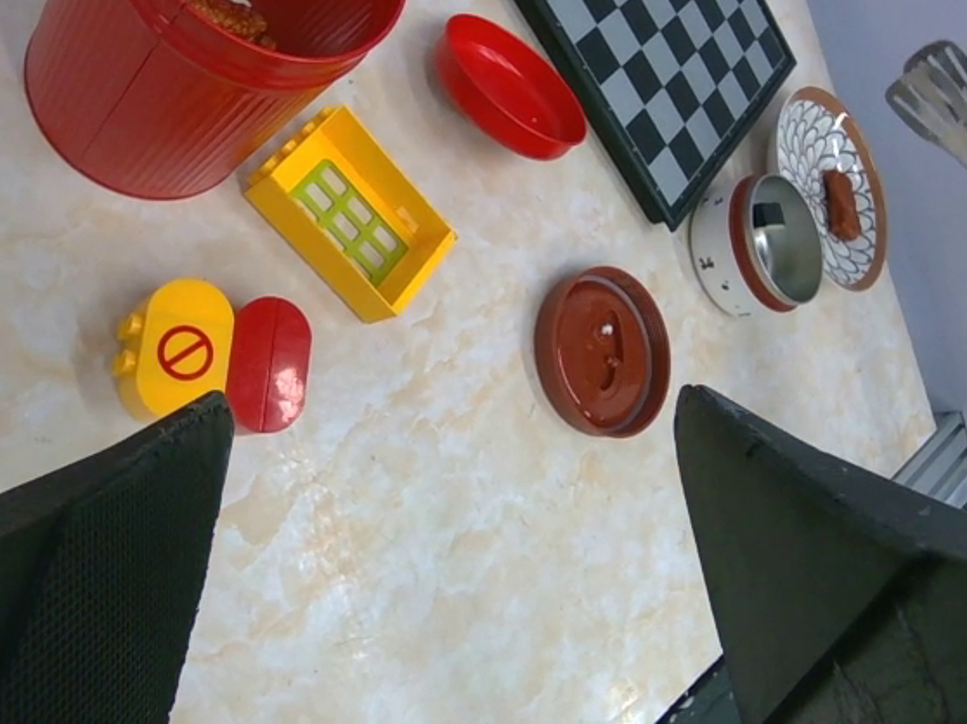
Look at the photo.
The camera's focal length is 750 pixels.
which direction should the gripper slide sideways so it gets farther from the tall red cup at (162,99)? right
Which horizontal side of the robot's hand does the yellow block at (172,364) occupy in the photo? left
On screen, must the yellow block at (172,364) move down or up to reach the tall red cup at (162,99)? up
